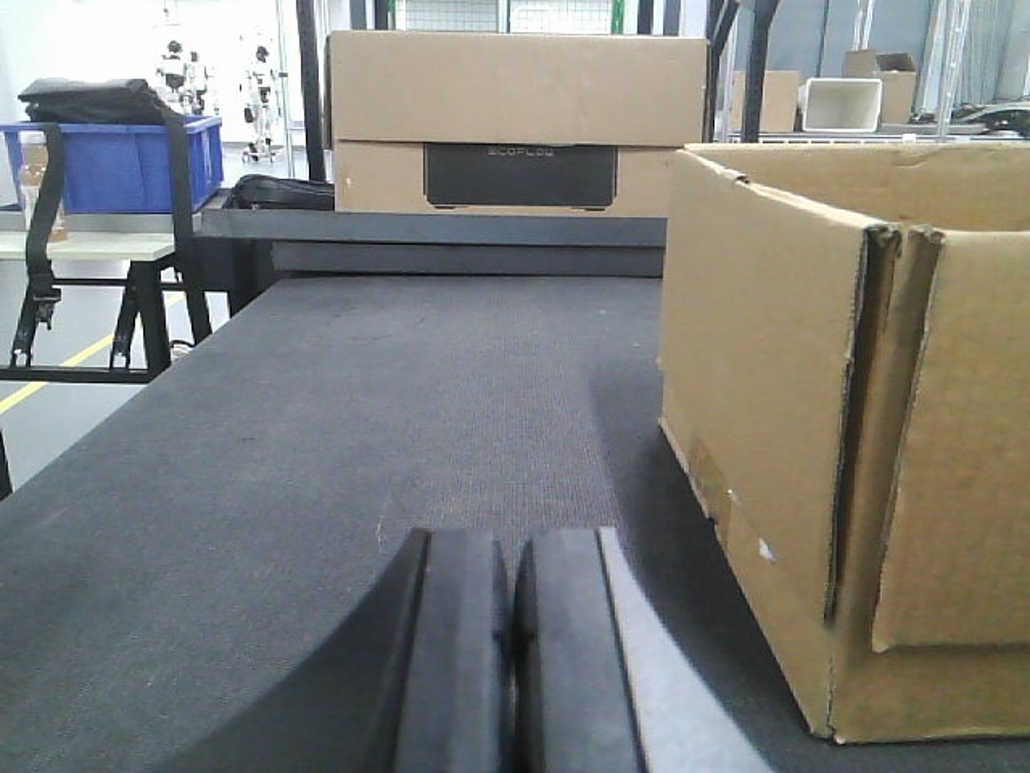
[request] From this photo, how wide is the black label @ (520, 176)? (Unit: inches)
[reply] 2.9 in
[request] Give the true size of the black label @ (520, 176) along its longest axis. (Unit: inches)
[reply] 9.5 in
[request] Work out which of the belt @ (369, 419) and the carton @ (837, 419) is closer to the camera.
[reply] the carton
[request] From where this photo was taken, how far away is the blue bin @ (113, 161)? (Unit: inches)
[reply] 59.0 in
